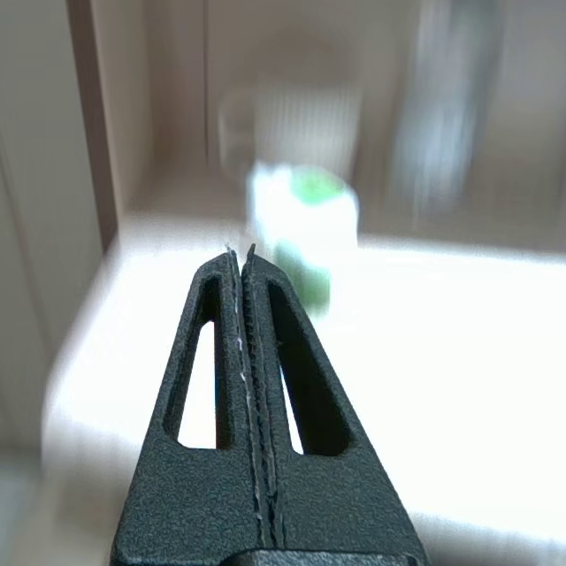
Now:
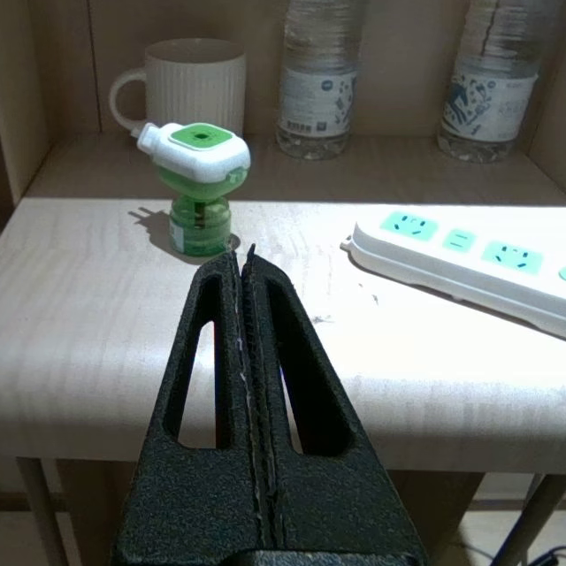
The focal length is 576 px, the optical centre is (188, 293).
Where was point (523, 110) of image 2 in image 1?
out of view
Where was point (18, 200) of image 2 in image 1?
[122, 214]
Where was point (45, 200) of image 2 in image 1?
[149, 220]
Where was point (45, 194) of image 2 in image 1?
[149, 213]
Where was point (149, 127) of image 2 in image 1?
[259, 172]
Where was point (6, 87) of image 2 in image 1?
[120, 111]
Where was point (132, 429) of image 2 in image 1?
hidden
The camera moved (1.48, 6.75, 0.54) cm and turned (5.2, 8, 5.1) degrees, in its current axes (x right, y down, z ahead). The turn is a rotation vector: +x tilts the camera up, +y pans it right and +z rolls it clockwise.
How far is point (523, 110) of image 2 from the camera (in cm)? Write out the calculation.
In image 1: out of view, so can't triangulate
Depth: about 50.5 cm
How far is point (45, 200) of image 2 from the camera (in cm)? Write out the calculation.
In image 1: (149, 220)
Lens distortion: small
With the camera's turn undone = (149, 220) rotated by (-5.2, -8, -5.1) degrees = (63, 279)
Disparity in y = 279 - 200 = 79 px
Pixels from centre = 279 - 293 = -14 px
Depth = (focal length * move down - pixels from centre * move ahead) / disparity = (576 * 6.75 - (-14) * 0.54) / 79 = (3888 - (-7.56)) / 79 = 3895.56 / 79 = 49.3 cm
